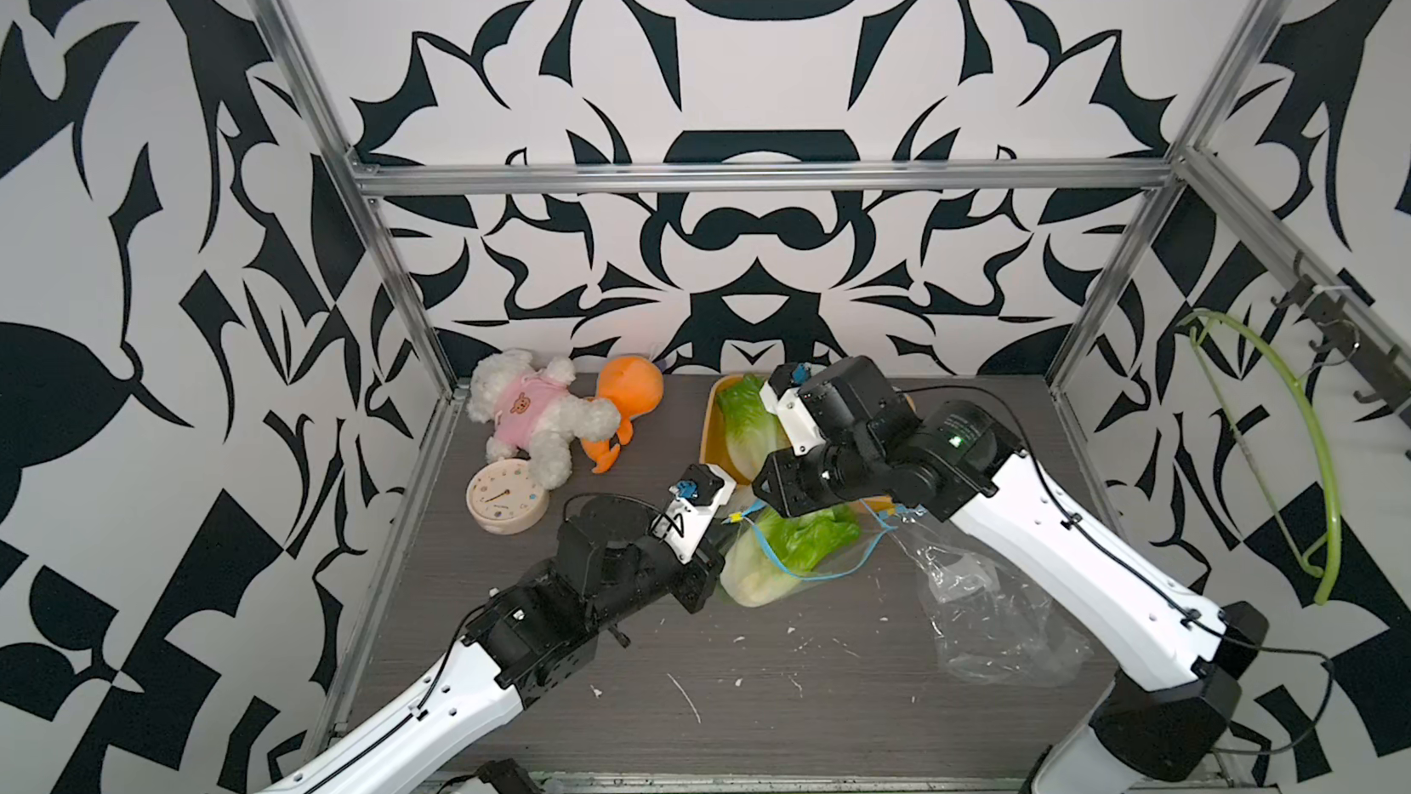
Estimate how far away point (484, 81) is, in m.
0.858
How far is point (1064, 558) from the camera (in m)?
0.447
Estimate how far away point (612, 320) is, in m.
1.159
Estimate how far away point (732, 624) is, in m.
0.925
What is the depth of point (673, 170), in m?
0.963
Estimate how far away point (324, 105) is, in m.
0.861
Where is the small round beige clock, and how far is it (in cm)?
(503, 497), 102.0 cm
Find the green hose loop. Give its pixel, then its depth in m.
(1231, 323), 0.822 m
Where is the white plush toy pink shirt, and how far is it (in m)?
(531, 410), 1.068 m
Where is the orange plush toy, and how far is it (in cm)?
(634, 385), 111.9 cm
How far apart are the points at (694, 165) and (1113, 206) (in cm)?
66.2
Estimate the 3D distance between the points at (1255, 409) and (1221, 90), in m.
0.426
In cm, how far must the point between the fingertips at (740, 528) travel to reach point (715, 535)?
6.9
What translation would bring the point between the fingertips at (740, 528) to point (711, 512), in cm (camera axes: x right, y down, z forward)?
-2.9, -2.7, -10.2
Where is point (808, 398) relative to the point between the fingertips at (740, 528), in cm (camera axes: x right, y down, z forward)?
5.3, -12.8, -16.6
